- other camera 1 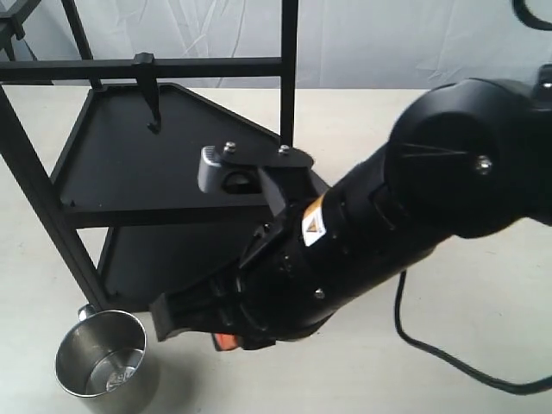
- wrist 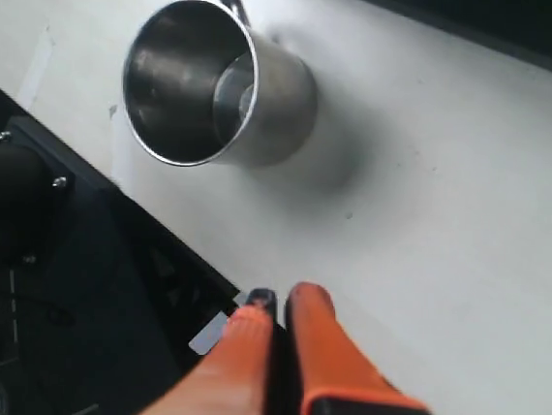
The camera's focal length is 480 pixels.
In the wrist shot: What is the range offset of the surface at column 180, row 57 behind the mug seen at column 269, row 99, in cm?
4.8 cm
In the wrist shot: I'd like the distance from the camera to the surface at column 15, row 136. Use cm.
39.7 cm
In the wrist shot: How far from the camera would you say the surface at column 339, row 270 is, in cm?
29.0 cm
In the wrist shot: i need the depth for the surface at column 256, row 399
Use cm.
7.1 cm
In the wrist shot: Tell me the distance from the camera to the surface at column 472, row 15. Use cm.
24.8 cm
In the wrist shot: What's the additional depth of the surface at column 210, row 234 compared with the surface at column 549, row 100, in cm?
10.1 cm
